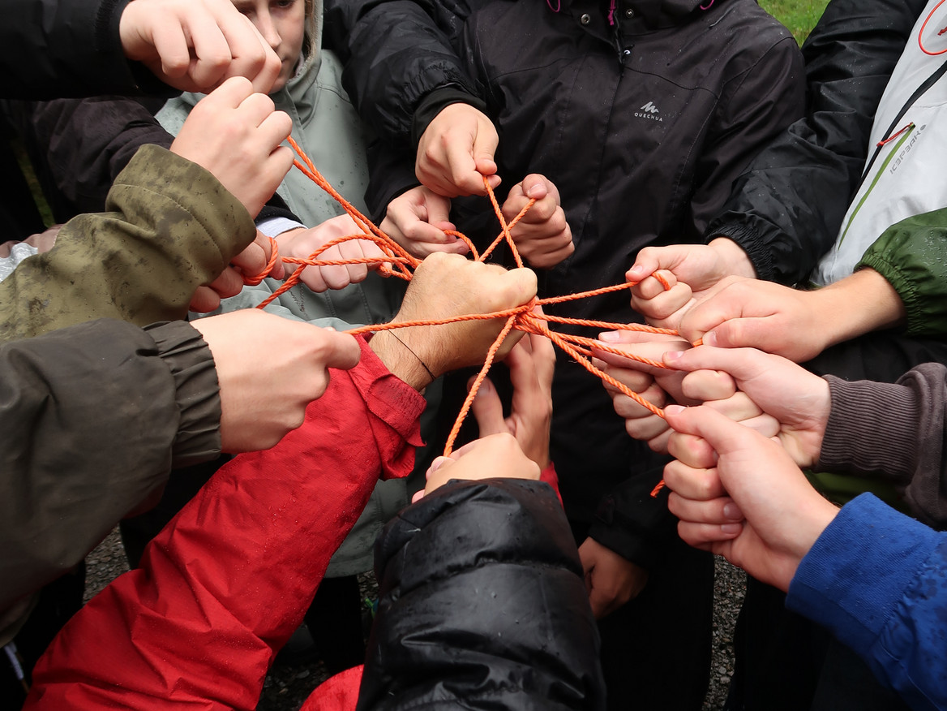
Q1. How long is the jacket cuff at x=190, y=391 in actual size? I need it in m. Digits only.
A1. 0.100

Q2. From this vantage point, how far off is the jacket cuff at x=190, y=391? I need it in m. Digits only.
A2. 0.528

